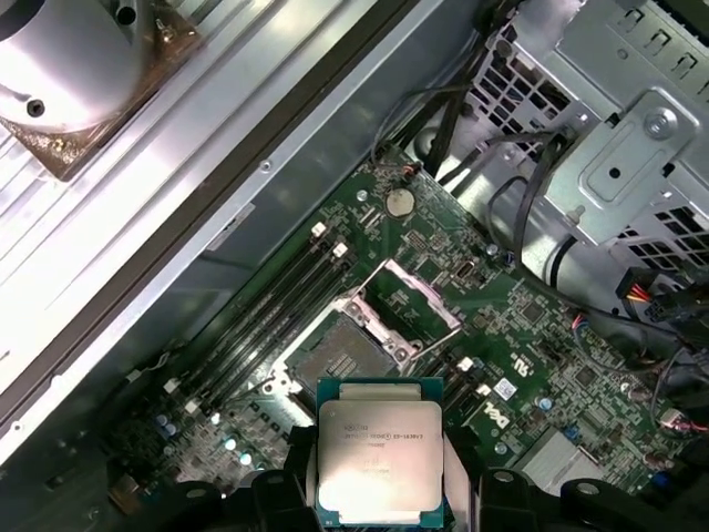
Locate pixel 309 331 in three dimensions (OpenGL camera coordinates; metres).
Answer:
(-0.032, -0.043, -0.312)

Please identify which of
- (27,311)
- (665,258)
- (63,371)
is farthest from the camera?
(27,311)

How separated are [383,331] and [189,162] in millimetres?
203

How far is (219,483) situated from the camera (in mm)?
310

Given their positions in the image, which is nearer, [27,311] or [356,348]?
[356,348]

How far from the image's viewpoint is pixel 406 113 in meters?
0.314

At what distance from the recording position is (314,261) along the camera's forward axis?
0.311m

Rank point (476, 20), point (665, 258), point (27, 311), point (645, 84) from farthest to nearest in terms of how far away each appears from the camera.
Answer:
point (27, 311)
point (665, 258)
point (476, 20)
point (645, 84)

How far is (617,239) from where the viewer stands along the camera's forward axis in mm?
321

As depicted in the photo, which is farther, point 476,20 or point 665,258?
point 665,258

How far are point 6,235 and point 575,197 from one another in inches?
16.34

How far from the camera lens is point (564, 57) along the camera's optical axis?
23.7 centimetres

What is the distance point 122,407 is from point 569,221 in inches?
12.03

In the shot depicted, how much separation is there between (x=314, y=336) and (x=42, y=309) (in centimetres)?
22.4

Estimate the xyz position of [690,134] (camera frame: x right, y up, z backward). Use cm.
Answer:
(18.1, 7.4, -23.3)

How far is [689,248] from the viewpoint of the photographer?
266mm

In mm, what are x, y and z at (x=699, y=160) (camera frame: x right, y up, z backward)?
(186, 60, -233)

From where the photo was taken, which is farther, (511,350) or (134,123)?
(134,123)

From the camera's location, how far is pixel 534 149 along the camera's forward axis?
30.7cm

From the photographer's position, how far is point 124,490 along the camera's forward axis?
0.287m

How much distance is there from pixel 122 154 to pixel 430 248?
10.02 inches

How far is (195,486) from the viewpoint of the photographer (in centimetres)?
10.2

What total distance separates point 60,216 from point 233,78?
177mm
